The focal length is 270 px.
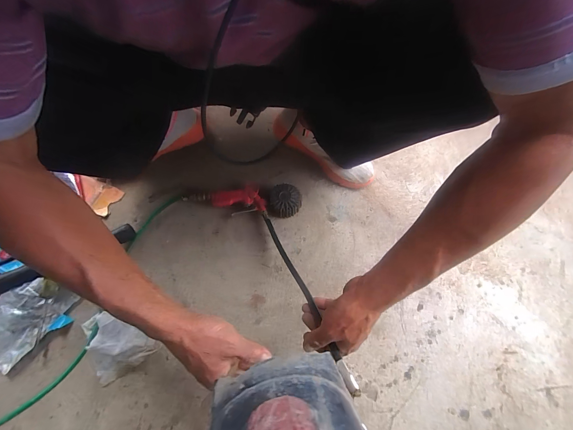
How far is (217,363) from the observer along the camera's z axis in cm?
30.5

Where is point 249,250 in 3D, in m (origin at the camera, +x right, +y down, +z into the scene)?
(-0.077, 0.073, 0.553)

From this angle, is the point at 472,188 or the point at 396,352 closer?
the point at 472,188

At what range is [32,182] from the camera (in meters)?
0.269

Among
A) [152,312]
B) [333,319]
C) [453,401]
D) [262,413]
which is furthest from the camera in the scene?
[453,401]

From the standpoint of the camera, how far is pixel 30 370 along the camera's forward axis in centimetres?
45.5

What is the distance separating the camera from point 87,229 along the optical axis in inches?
11.80

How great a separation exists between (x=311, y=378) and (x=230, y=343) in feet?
0.484

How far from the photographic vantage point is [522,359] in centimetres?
48.1

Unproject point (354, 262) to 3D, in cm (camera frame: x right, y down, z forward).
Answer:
(14.0, 9.8, 54.6)

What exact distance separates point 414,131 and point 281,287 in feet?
1.214

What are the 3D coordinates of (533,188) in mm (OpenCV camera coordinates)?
(216, -23, 233)

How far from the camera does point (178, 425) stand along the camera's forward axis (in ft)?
1.421

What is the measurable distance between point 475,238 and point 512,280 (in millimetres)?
425

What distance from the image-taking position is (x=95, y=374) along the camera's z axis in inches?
17.84

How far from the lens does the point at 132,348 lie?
0.459 meters

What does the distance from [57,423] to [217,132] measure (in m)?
0.613

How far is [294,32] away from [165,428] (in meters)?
0.614

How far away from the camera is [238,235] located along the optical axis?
56.4 cm

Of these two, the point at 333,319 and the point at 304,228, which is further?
the point at 304,228

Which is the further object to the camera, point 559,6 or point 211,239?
point 211,239

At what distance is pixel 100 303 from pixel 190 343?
0.335ft

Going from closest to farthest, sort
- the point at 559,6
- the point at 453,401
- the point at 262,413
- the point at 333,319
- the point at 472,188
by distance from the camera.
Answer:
the point at 262,413 → the point at 559,6 → the point at 472,188 → the point at 333,319 → the point at 453,401
